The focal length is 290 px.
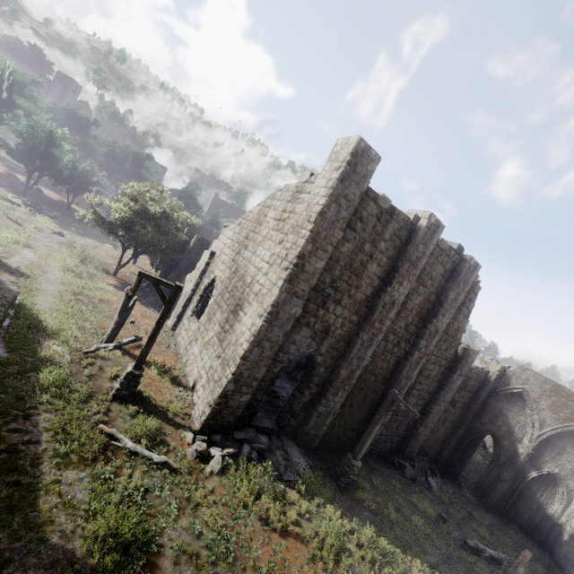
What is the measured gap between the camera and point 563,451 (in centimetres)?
1933

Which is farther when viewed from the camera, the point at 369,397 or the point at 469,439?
the point at 469,439

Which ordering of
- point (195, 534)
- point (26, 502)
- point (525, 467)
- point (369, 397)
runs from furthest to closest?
point (525, 467) > point (369, 397) > point (195, 534) > point (26, 502)

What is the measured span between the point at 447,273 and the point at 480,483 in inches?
668

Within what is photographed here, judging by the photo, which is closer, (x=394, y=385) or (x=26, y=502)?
(x=26, y=502)

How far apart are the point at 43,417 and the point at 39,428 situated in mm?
440

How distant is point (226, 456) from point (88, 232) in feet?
108

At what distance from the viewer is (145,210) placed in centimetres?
2264

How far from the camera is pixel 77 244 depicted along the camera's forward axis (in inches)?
1042

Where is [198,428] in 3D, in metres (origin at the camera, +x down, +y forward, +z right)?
(5.40, 10.97, -3.38)

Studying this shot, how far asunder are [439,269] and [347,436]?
10175mm

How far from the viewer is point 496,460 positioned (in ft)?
67.2

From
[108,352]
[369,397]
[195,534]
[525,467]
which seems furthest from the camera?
[525,467]

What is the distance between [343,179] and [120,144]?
204ft

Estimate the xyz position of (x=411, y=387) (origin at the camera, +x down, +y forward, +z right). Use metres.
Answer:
(5.98, 17.00, 7.36)

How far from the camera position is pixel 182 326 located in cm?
1823

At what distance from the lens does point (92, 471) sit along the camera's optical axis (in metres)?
7.60

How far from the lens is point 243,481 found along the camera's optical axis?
9.78 metres

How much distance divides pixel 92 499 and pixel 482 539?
62.0 ft

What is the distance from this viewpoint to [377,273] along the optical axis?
41.8 feet

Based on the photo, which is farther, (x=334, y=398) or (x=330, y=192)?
(x=334, y=398)

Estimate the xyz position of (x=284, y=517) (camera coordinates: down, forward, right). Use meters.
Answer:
(7.39, 9.19, -0.07)

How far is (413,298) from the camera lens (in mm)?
14359
